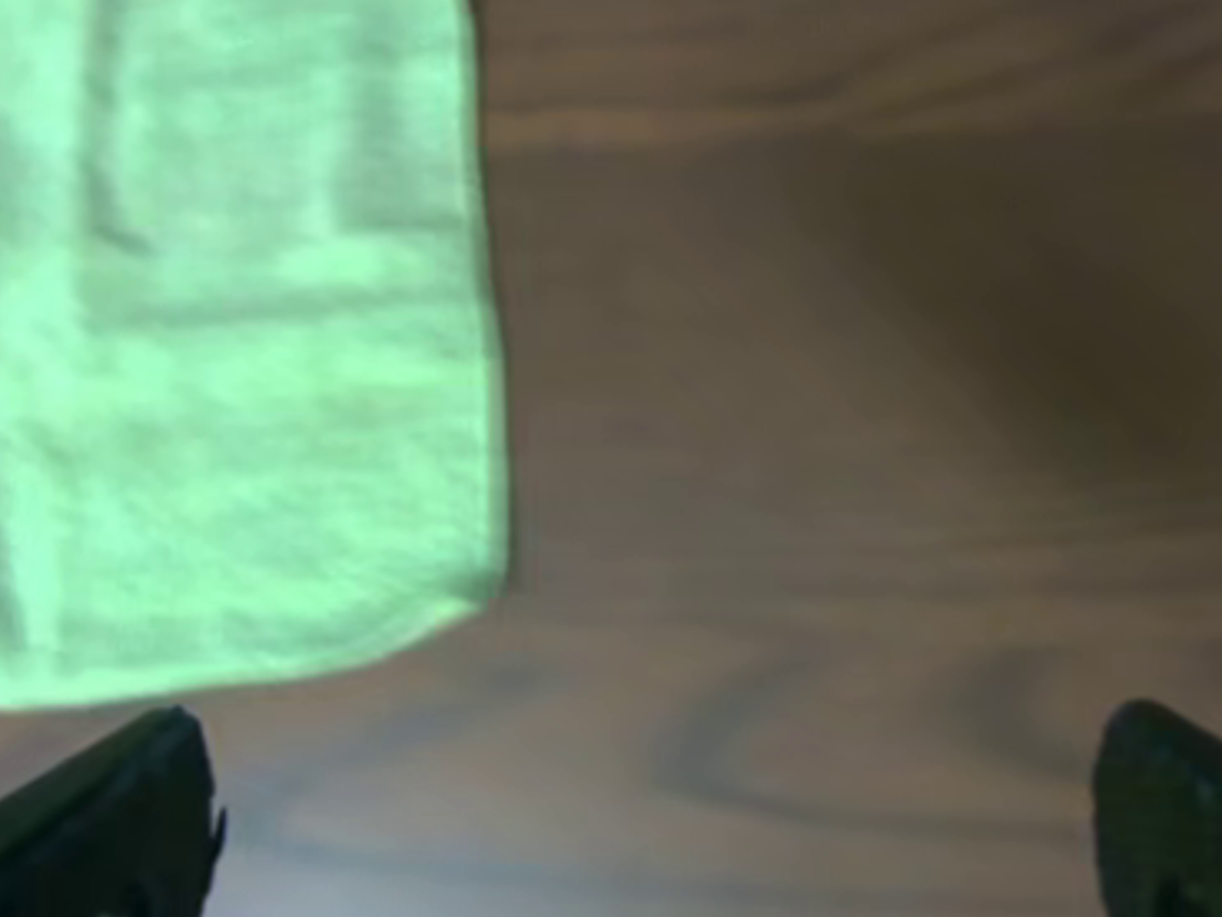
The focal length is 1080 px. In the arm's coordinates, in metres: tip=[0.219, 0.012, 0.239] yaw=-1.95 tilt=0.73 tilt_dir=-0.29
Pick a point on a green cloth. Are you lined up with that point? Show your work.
Green cloth: pixel (84, 463)
Where the gripper would land if it went straight down: (708, 748)
Error right in the image: about -0.214 m
Error up in the image: about 0.091 m
Image right, in the arm's axes = (cos(yaw), sin(yaw)) = (cos(-1.95), sin(-1.95)) = (-0.370, -0.929)
Image up, in the arm's axes = (-sin(yaw), cos(yaw)) = (0.929, -0.370)
Move = error right * image right + error up * image up = -0.214 * (-0.370, -0.929) + 0.091 * (0.929, -0.370) = (0.164, 0.165) m
Goal = tip + move = (0.219, 0.012) + (0.164, 0.165) = (0.383, 0.177) m
Length of the move = sqrt(0.164^2 + 0.165^2) = 0.233 m
Lined up (within 0.02 m)? 0.233 >= 0.02, so no
